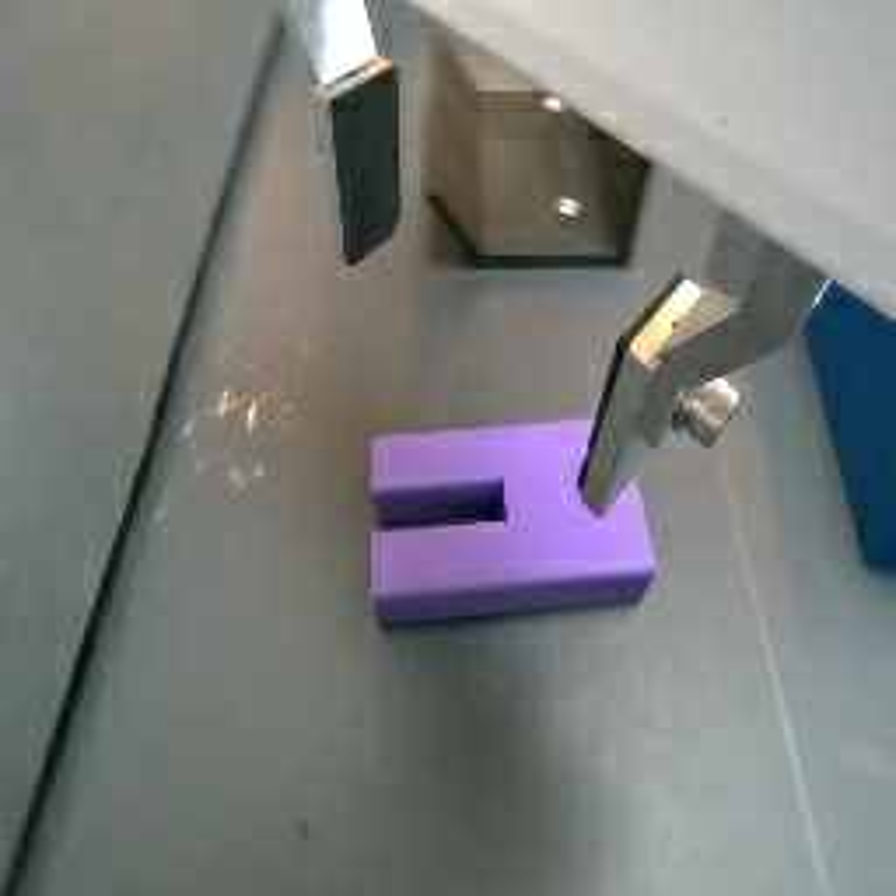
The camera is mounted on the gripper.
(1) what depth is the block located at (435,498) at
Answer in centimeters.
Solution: 21.4 centimetres
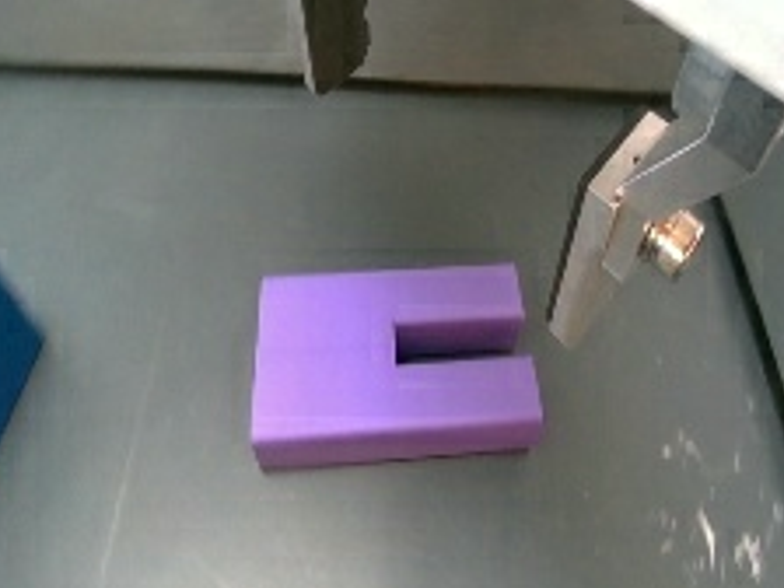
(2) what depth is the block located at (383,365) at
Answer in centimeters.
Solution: 19.6 centimetres
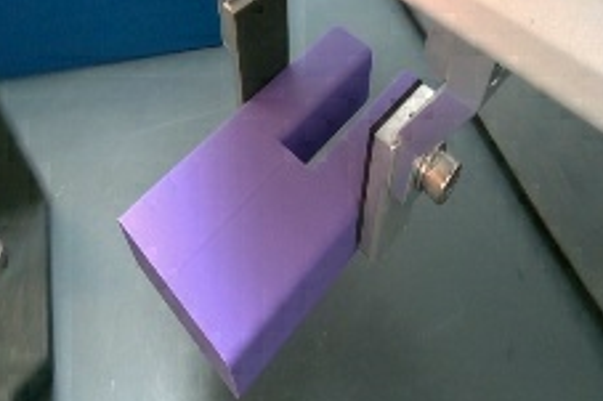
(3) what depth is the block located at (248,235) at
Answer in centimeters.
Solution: 12.4 centimetres
